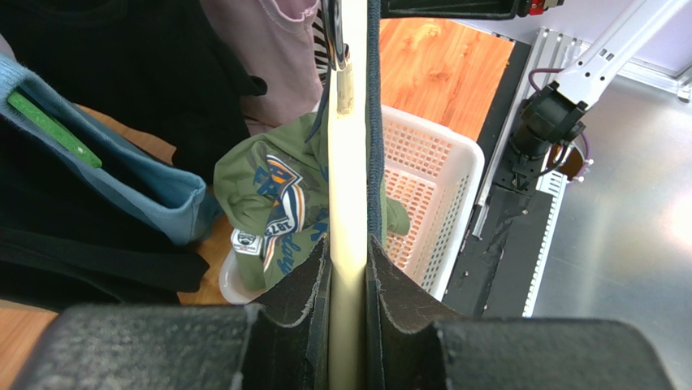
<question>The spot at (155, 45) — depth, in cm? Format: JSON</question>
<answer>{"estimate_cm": 32.4}</answer>
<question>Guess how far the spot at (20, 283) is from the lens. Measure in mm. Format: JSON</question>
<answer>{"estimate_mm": 214}</answer>
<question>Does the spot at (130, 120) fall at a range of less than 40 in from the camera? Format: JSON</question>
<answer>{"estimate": true}</answer>
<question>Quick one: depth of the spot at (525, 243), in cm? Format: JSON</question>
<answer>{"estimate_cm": 56.3}</answer>
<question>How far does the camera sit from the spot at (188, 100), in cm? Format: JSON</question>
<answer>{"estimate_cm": 43.5}</answer>
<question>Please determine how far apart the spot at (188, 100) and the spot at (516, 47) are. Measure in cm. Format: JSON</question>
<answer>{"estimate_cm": 66.2}</answer>
